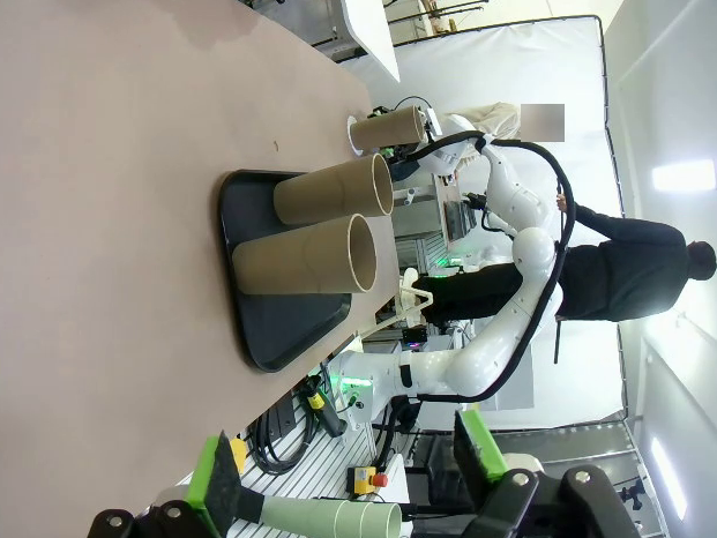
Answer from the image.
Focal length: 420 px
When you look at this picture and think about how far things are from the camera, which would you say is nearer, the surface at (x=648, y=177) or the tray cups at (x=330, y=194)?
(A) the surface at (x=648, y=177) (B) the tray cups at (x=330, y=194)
(B) the tray cups at (x=330, y=194)
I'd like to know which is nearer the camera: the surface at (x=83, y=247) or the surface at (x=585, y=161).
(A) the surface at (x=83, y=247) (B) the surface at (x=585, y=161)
(A) the surface at (x=83, y=247)
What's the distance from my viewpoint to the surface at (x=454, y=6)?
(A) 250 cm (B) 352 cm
(B) 352 cm
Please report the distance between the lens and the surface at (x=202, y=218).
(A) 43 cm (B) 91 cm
(A) 43 cm
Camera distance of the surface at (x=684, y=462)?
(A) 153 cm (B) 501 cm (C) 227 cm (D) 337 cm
(C) 227 cm
